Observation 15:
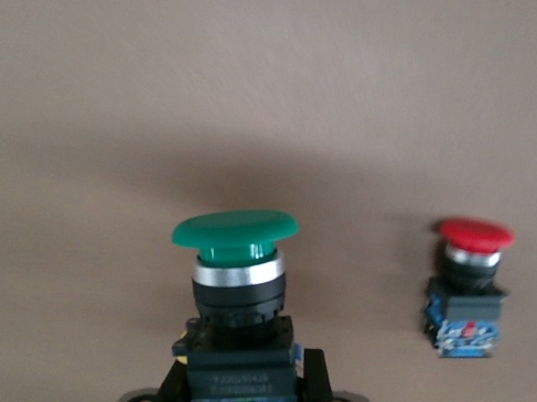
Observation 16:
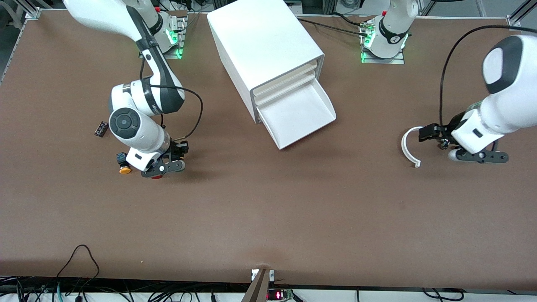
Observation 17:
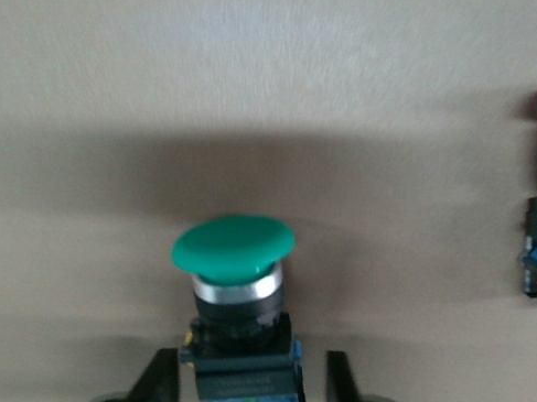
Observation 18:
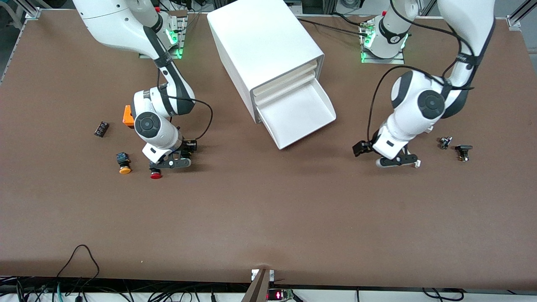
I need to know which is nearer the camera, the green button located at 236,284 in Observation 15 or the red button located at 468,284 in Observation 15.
green button

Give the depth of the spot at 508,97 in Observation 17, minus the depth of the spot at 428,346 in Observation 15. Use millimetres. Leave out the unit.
-127

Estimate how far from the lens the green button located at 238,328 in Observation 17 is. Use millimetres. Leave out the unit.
134

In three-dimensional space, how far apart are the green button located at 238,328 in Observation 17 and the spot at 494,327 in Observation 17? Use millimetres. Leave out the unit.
101

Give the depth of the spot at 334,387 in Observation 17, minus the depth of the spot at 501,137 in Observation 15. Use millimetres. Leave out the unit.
-114

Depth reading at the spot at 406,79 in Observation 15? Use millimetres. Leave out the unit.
237

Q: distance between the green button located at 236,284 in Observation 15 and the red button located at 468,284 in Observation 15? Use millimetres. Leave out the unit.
163

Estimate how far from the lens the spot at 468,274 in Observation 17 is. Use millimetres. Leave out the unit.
155

